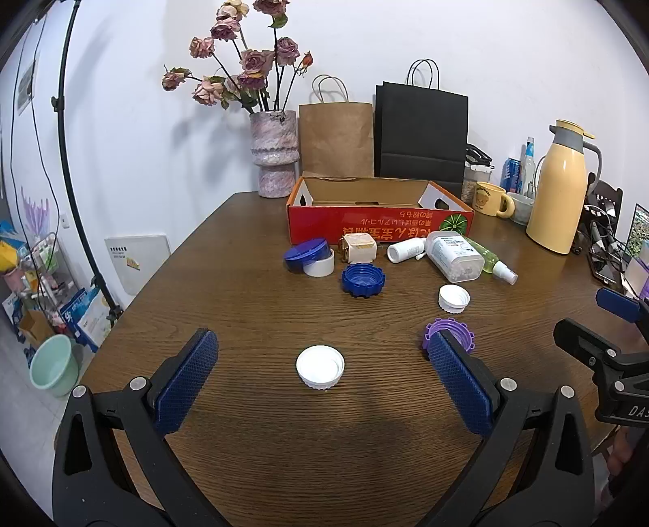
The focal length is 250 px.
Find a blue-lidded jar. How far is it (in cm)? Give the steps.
Location: (309, 251)
Edges: (286, 264), (327, 243)
Span in pixels = √((327 − 286)² + (264 − 243)²) = 46 px
True span ≈ 6.2 cm
Depth = focal length × true span / span in pixels = 250 × 6.2 / 46 = 33.7 cm
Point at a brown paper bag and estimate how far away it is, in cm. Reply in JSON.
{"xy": [336, 132], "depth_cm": 61.0}
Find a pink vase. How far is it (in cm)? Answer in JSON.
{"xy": [276, 152], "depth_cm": 58.1}
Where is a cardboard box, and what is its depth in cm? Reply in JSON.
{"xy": [323, 207], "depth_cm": 37.9}
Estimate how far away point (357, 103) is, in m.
0.573
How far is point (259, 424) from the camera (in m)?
0.162
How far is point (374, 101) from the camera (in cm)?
60.9
